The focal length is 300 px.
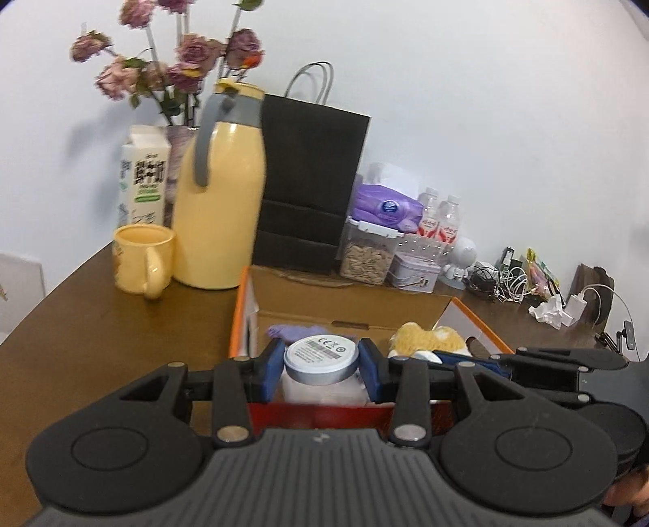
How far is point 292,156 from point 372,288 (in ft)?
0.948

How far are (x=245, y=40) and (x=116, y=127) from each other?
0.390m

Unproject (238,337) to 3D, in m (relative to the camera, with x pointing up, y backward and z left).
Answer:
(-0.054, -0.239, 0.069)

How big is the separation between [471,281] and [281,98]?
26.33 inches

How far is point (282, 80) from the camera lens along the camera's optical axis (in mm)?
558

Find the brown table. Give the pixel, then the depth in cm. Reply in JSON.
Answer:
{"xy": [81, 336], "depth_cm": 26.3}

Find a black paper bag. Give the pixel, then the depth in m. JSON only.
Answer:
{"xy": [309, 186], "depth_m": 0.555}

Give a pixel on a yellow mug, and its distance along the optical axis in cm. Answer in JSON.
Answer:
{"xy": [141, 260], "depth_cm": 35.5}

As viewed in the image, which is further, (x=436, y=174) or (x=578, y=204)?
(x=578, y=204)

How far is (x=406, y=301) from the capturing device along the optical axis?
44.8 centimetres

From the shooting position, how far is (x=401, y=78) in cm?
58.8

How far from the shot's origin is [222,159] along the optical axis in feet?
1.234

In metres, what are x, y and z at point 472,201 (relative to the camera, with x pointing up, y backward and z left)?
(0.190, -0.738, -0.407)

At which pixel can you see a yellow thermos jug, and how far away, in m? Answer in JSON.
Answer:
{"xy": [222, 194], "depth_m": 0.395}

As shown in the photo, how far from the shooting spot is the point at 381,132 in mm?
636

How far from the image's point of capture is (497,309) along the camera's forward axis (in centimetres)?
67.0

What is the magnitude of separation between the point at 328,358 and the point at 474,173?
2.521ft

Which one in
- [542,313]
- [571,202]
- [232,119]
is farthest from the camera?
[571,202]

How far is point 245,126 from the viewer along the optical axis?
1.277 feet

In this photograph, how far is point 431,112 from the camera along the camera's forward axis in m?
0.630

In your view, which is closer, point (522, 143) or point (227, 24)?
point (227, 24)

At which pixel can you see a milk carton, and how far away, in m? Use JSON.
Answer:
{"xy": [144, 179], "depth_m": 0.434}

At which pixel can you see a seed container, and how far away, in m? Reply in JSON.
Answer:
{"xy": [367, 256], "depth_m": 0.604}
